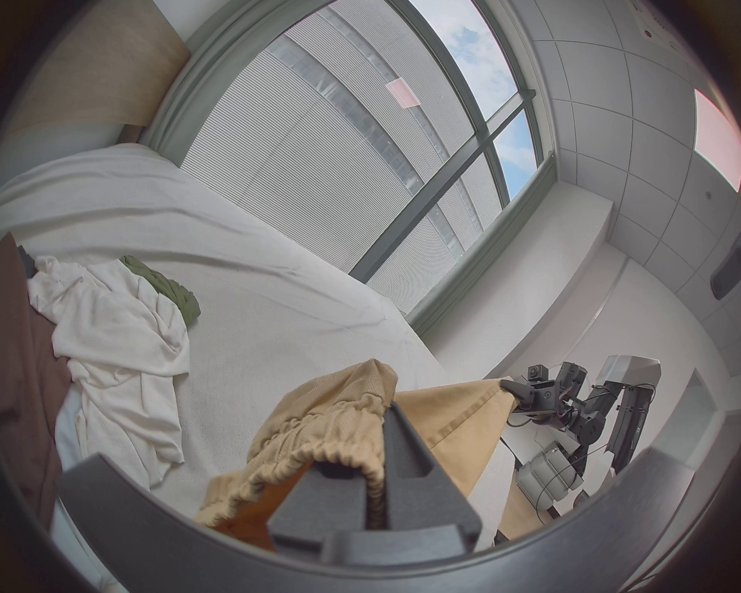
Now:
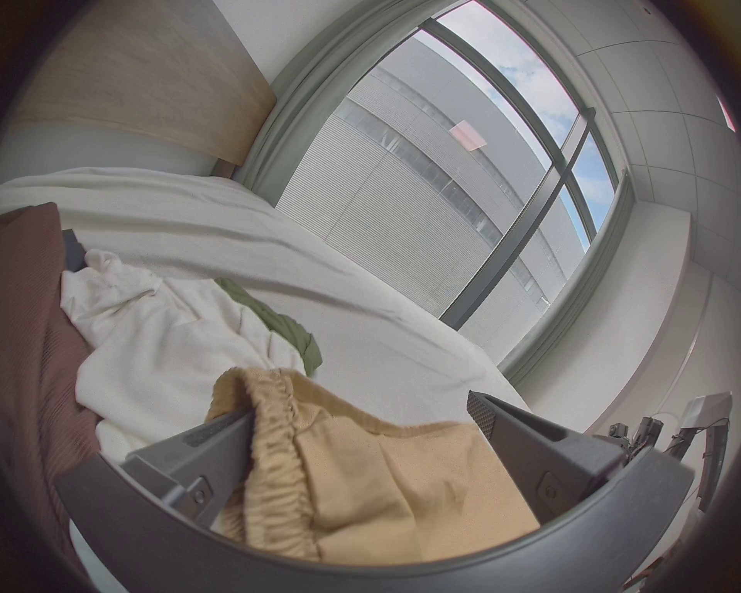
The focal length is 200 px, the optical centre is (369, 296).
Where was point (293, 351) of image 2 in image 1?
[173, 305]
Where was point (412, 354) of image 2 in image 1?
[296, 305]
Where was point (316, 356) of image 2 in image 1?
[195, 308]
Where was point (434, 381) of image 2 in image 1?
[313, 326]
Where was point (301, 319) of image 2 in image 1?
[189, 281]
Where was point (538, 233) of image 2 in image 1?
[448, 198]
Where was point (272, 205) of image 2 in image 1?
[177, 165]
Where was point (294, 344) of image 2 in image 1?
[174, 301]
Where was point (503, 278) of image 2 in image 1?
[410, 236]
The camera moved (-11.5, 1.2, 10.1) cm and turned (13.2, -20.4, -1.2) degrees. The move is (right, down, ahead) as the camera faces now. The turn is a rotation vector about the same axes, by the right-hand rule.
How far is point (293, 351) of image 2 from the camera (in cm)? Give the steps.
Same point in image 1: (173, 305)
Lens distortion: too large to triangulate
Estimated depth ≈ 19.1 cm
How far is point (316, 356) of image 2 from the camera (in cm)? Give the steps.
Same point in image 1: (195, 308)
Lens distortion: too large to triangulate
Estimated depth ≈ 23.4 cm
